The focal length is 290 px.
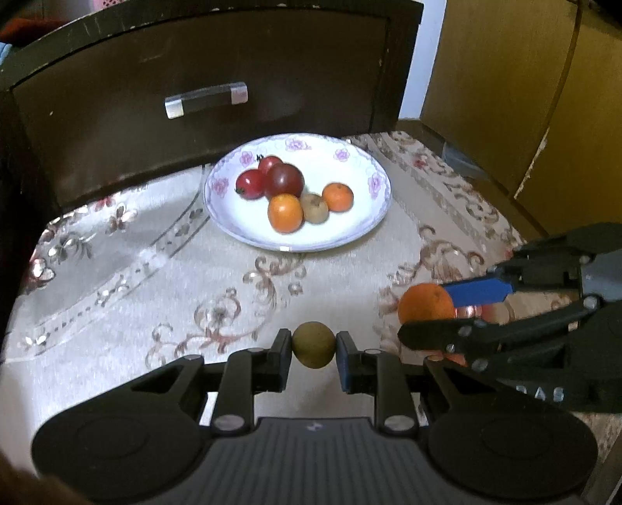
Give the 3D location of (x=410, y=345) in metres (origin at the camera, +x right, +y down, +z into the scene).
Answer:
(0.056, 0.044, 0.158)

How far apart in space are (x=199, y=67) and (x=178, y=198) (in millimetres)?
148

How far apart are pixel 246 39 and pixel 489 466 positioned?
13.96 inches

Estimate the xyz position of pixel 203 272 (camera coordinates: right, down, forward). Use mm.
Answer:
(-96, 2, 241)

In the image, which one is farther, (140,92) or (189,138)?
(189,138)

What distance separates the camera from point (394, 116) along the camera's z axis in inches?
14.94

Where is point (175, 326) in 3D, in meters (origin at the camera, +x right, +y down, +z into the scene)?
(-0.108, 0.045, 0.207)

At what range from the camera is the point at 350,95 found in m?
0.330

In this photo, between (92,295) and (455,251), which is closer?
(92,295)

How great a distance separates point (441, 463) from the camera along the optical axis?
1.75 inches

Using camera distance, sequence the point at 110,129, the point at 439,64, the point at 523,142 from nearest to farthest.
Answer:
the point at 110,129 < the point at 523,142 < the point at 439,64

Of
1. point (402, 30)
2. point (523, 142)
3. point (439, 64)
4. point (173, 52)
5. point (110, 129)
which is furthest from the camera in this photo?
point (439, 64)

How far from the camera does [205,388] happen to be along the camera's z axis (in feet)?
0.291

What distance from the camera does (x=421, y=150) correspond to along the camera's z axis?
38.1cm

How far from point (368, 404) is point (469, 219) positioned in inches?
9.36

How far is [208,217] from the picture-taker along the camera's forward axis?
279mm

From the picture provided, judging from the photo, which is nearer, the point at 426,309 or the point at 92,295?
the point at 426,309

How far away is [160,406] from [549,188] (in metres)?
0.801

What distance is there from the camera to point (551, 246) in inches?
5.26

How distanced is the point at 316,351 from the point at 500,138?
2.585ft

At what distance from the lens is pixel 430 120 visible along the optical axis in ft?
2.694

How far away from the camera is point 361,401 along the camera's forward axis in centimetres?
18.4

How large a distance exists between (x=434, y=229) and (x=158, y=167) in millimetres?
329
